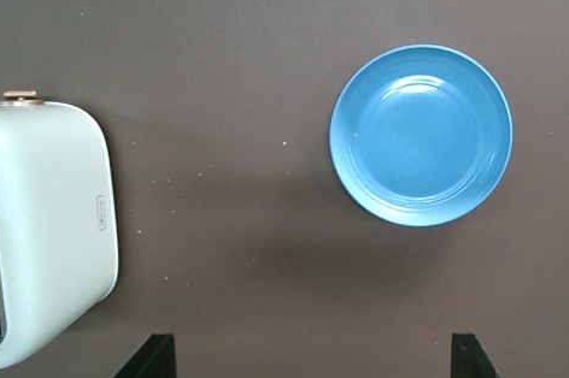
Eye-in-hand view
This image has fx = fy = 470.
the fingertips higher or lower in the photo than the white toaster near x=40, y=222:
lower
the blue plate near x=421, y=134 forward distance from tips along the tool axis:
36.6 centimetres
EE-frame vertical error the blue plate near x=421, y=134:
6.6 centimetres up
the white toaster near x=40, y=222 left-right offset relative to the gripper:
24.9 centimetres left
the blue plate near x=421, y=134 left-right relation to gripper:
right
